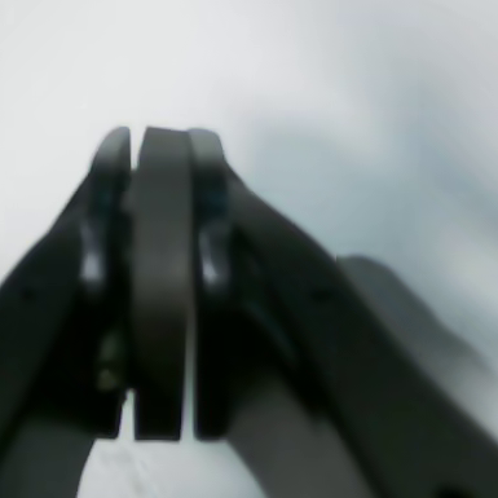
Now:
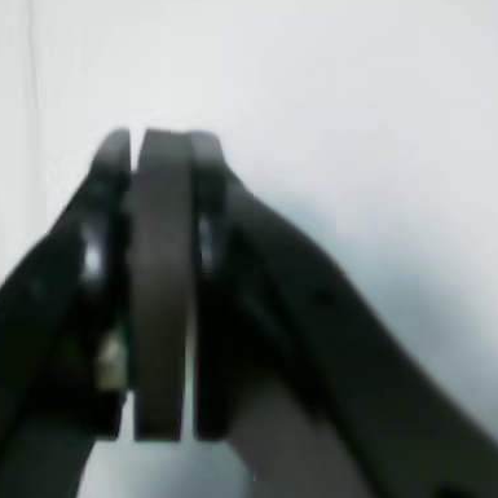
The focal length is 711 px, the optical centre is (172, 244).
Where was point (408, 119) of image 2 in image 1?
[315, 147]
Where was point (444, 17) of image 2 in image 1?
[320, 28]
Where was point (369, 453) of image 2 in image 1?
on the gripper
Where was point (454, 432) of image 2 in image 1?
on the gripper
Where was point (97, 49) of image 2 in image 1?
out of view
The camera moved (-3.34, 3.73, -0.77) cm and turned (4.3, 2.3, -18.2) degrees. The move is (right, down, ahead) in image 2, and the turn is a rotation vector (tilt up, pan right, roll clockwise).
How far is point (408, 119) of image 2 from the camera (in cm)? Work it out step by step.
Same point in image 1: (315, 147)
Lens distortion: small
Without the rotation = (315, 147) rotated by (-4.3, -2.3, 18.2) degrees = (300, 245)
Shift in y = 245 − 119 = 126 px
Pixels from centre = 245 − 244 = 1 px
Depth = (focal length × move down − pixels from centre × move ahead) / shift = (711 × 3.73 − 1 × (-0.77)) / 126 = (2652.03 − (-0.77)) / 126 = 2652.8 / 126 = 21.1 cm
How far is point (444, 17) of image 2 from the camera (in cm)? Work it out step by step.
Same point in image 1: (320, 28)
Lens distortion: small
Without the rotation = (320, 28) rotated by (-4.3, -2.3, 18.2) degrees = (339, 137)
Shift in y = 137 − 17 = 120 px
Pixels from centre = 137 − 244 = -107 px
Depth = (focal length × move down − pixels from centre × move ahead) / shift = (711 × 3.73 − (-107) × (-0.77)) / 120 = (2652.03 − 82.39) / 120 = 2569.64 / 120 = 21.4 cm
